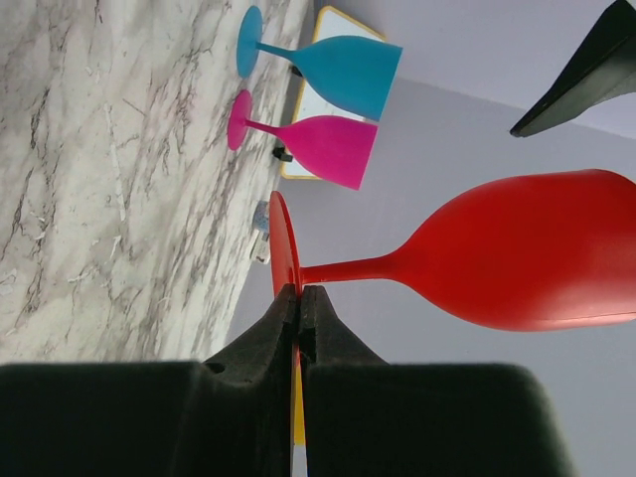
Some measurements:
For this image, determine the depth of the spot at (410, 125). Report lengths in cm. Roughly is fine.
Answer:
~89 centimeters
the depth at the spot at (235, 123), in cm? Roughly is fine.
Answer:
~46 centimeters
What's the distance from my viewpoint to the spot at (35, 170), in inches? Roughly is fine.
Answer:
~8 inches
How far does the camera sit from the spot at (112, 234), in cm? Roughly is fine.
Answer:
~28 centimeters
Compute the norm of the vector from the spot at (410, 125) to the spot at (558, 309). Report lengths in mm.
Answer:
~792 millimeters
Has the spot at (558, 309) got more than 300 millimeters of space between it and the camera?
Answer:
no
